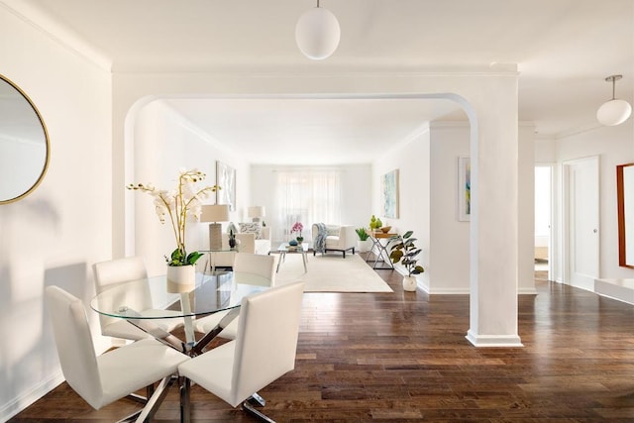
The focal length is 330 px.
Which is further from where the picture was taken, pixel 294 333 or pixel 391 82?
pixel 391 82

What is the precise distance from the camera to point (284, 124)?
192 inches

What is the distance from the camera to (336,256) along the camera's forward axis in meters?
8.05

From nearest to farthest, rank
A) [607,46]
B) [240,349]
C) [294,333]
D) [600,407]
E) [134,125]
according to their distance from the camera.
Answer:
[240,349]
[294,333]
[600,407]
[607,46]
[134,125]

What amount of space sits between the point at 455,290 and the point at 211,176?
4.36m

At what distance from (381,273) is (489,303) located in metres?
3.21

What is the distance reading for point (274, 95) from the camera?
297cm

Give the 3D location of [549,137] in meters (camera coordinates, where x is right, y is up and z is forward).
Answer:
(3.97, 1.27, 5.64)

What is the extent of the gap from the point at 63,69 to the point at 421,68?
2.83m

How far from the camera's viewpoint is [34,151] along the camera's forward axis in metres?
2.09

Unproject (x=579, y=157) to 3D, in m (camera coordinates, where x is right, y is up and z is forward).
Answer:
(4.09, 0.85, 5.16)

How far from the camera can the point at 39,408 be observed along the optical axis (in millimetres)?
2072

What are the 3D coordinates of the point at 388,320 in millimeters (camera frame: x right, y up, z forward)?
(795, -1206, 3656)

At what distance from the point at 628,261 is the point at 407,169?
3.28m

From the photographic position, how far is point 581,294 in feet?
15.7

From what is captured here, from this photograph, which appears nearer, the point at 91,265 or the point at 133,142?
the point at 91,265

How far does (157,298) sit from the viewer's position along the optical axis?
2.10 m

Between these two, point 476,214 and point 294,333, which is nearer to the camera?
point 294,333

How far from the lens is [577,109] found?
420cm

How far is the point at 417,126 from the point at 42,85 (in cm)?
448

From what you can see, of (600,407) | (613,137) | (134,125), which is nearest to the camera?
(600,407)

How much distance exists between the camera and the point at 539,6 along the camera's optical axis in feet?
6.84

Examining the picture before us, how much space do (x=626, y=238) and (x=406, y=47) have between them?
4.20 meters
